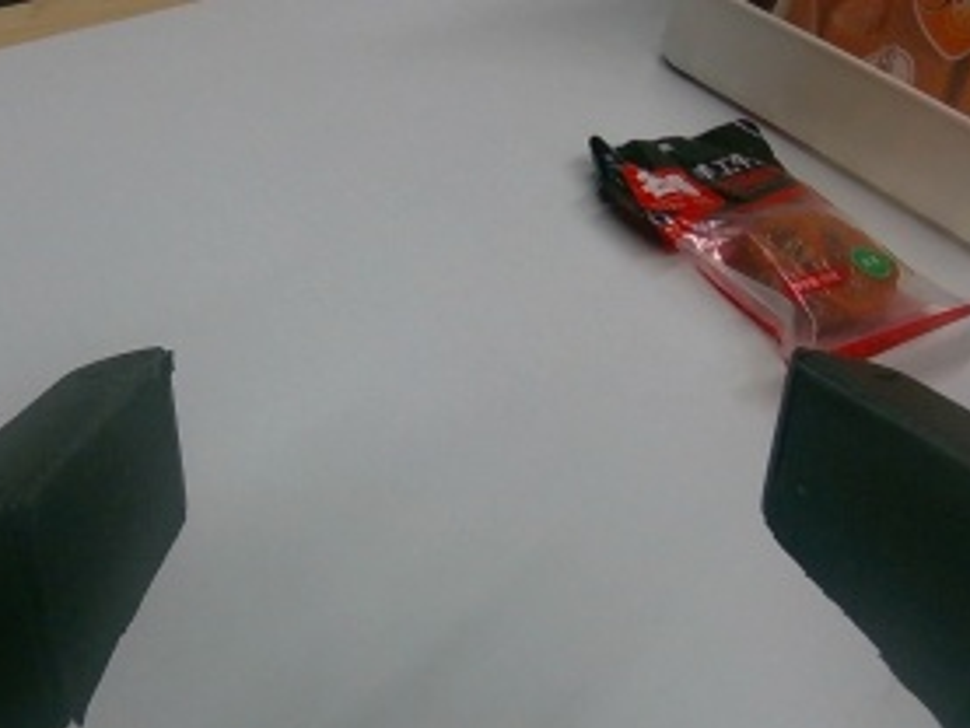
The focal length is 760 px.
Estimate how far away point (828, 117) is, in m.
0.364
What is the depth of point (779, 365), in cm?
28.7
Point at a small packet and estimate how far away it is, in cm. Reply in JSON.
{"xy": [702, 190], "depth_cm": 33.7}
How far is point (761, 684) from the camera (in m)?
0.209
